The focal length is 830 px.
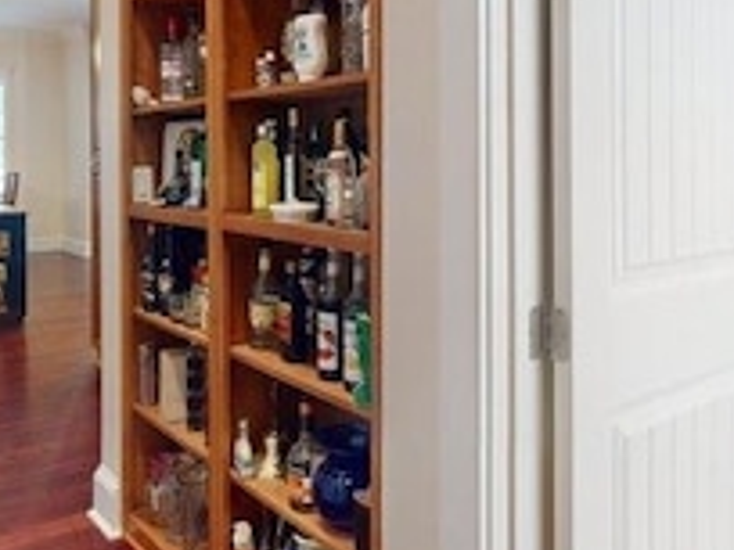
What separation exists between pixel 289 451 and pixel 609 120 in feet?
3.94

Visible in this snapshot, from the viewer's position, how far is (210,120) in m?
1.96

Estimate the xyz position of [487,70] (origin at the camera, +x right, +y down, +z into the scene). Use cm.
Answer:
(18, -32, 124)

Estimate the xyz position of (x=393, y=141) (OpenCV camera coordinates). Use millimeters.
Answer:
(42, -242, 1434)

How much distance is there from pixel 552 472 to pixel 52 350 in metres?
4.28

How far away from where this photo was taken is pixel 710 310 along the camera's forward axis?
64.2 inches

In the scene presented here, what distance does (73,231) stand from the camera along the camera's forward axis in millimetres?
9773

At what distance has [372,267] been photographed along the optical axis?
154 centimetres

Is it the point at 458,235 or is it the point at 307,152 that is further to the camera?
the point at 307,152

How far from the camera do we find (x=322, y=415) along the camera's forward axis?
2183mm

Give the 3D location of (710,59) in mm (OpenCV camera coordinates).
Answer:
(645, -420, 1563)

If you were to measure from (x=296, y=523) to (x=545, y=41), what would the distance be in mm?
1177

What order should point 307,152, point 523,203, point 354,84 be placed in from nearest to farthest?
point 523,203, point 354,84, point 307,152

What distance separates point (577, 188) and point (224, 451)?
1.19 meters

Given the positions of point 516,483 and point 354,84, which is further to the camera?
point 354,84

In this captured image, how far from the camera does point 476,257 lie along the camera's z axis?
1284 millimetres

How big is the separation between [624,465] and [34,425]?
297cm

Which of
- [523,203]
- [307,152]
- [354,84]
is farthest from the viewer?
[307,152]

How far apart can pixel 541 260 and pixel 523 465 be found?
0.32 metres

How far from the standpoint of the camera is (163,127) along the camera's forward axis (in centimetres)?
250

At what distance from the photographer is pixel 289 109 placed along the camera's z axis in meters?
2.03

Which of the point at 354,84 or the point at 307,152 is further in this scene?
the point at 307,152

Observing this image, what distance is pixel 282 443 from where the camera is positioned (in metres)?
2.18
